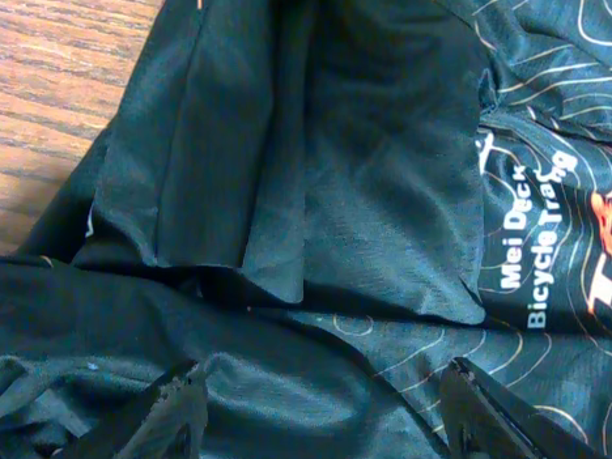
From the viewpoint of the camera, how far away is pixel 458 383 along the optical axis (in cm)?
8.3

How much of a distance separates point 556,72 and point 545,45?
0.43 inches

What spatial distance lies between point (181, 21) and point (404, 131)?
0.263ft

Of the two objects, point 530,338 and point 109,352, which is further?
point 530,338

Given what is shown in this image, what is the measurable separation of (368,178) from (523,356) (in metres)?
0.097

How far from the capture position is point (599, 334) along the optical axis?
7.17 inches

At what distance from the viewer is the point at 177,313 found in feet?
0.418

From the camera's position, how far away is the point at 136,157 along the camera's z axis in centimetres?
13.5

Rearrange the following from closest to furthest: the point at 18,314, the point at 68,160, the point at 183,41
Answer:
the point at 18,314, the point at 183,41, the point at 68,160

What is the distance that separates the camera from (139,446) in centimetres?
6.4

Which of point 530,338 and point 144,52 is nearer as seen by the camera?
point 144,52

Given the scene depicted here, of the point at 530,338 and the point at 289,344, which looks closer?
the point at 289,344

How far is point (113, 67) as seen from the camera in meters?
0.155

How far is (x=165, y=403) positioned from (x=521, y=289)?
16.0 centimetres

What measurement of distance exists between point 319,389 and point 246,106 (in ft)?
0.323

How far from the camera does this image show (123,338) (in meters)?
0.117

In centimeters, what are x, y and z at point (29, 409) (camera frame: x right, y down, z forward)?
(-8.1, 5.3, 12.6)

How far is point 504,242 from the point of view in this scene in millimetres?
178

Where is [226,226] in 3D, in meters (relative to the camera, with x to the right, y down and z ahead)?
(-0.024, -0.001, 0.132)

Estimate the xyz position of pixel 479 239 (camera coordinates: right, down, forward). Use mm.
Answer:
(67, 4, 161)

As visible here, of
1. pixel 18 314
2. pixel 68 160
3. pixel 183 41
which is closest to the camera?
pixel 18 314

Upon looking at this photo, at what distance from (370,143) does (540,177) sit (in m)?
0.076

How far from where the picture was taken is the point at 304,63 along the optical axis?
0.476 feet
